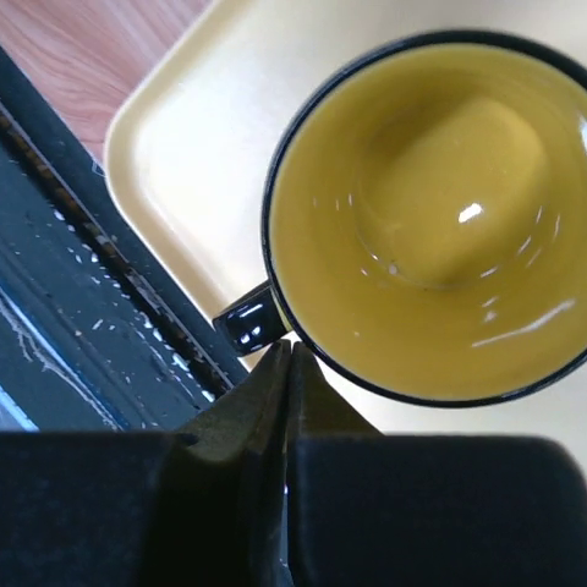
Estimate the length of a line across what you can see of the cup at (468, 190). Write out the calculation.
Real size ≈ 8.8 cm
Opposite edges: (393, 398), (524, 39)
Size in the image = √((524 - 393)² + (398 - 39)²) = 382 px
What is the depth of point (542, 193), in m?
0.16
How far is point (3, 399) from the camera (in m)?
0.29
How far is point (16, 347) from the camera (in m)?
0.27
